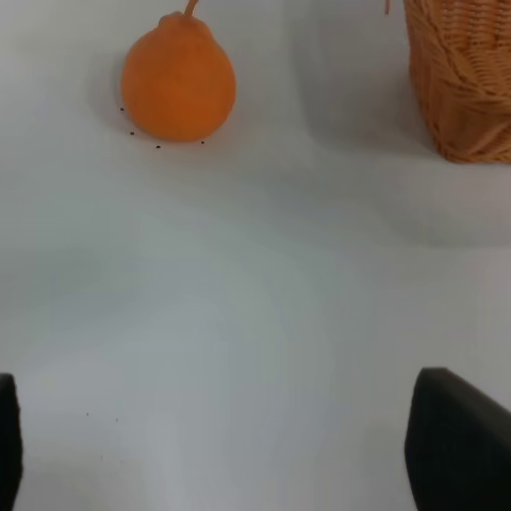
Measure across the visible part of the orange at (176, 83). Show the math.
Physical span ~ 8.3 cm
Endpoints: (148, 32), (205, 137)
Span in the image = sqrt((205 - 148)**2 + (137 - 32)**2) = 119 px
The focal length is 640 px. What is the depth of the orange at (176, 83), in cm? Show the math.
Distance = focal length * physical span / span in the image = 640 * 8.3 / 119 = 44.6 cm
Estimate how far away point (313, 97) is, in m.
0.517
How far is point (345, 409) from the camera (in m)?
0.382
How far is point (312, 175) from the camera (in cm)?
47.5
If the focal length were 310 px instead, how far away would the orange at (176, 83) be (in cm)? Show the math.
Distance = focal length * physical span / span in the image = 310 * 8.3 / 119 = 21.6 cm
